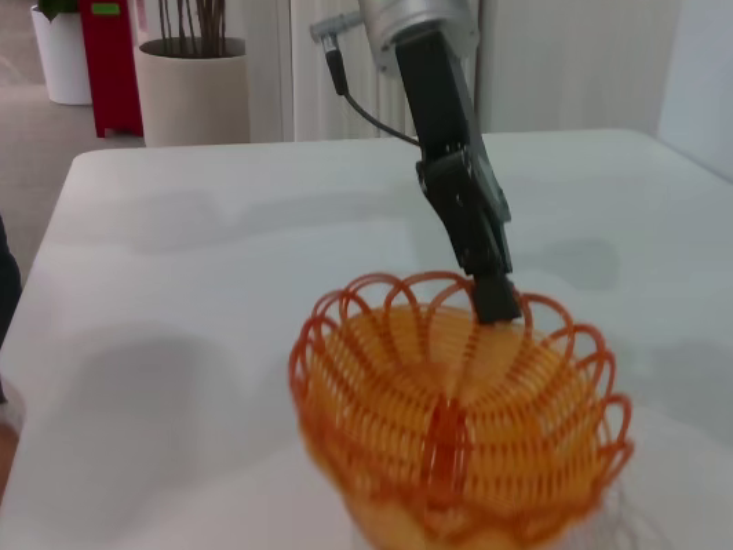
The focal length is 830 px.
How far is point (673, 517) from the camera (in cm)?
36.3
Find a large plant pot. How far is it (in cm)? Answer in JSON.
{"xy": [61, 42], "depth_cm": 328.9}
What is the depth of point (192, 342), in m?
0.487
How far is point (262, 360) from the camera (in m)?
0.470
